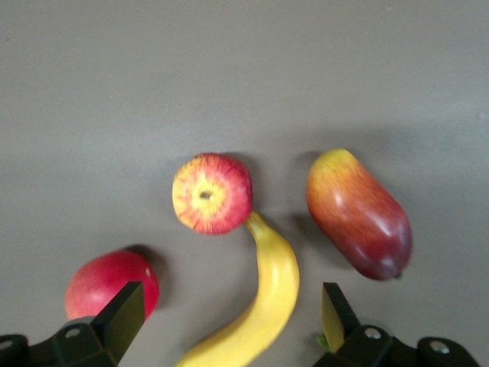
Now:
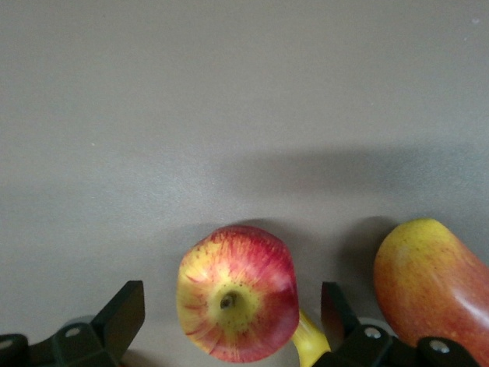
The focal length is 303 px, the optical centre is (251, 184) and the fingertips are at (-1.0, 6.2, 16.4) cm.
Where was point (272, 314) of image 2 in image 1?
[231, 202]
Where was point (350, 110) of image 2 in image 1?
[298, 73]
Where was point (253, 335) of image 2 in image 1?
[220, 215]
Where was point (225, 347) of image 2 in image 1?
[203, 223]
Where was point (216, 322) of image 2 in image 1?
[197, 207]
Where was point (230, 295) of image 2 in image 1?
[206, 190]
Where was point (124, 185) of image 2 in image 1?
[134, 127]
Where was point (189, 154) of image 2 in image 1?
[181, 105]
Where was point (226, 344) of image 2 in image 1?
[204, 220]
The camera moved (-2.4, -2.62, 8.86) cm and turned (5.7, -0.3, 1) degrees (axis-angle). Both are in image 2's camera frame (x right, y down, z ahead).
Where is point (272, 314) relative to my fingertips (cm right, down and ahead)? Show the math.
In image 1: (231, 202)
Lens distortion: small
With the camera's turn undone = (231, 202) rotated by (-5.7, 0.3, -1) degrees = (233, 233)
Shift in y = 233 - 314 = -81 px
Pixels from centre = 233 - 184 = 49 px
Depth = (focal length * move down - pixels from centre * move ahead) / shift = (303 * (-2.62) - 49 * 8.86) / (-81) = (-793.86 - 434.14) / (-81) = -1228 / (-81) = 15.2 cm
Right of the camera = (x - centre x) * depth / focal length = (272 - 251) * 15.2 / 303 = 1.1 cm
Down from the camera = (y - centre y) * depth / focal length = (314 - 184) * 15.2 / 303 = 6.5 cm
Offset = (right, down, depth) - fingertips = (1.1, 6.5, 15.2) - (-1.0, 6.2, 16.4) = (2.1, 0.3, -1.2) cm
Would the fingertips close on that exact spot? maybe
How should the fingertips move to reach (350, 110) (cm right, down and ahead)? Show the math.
In image 1: (298, 73)
Lens distortion: small
With the camera's turn undone = (298, 73) rotated by (-5.7, 0.3, -1) degrees = (297, 105)
Shift in x = 297 - 350 = -53 px
Pixels from centre = 297 - 251 = 46 px
Depth = (focal length * move right - pixels from centre * move ahead) / shift = (303 * (-2.4) - 46 * 8.86) / (-53) = (-727.2 - 407.56) / (-53) = -1134.76 / (-53) = 21.4 cm
Right of the camera = (x - centre x) * depth / focal length = (350 - 251) * 21.4 / 303 = 7.0 cm
Down from the camera = (y - centre y) * depth / focal length = (110 - 184) * 21.4 / 303 = -5.2 cm
Offset = (right, down, depth) - fingertips = (7.0, -5.2, 21.4) - (-1.0, 6.2, 16.4) = (8.0, -11.4, 5.0) cm
Would the fingertips close on that exact spot? no
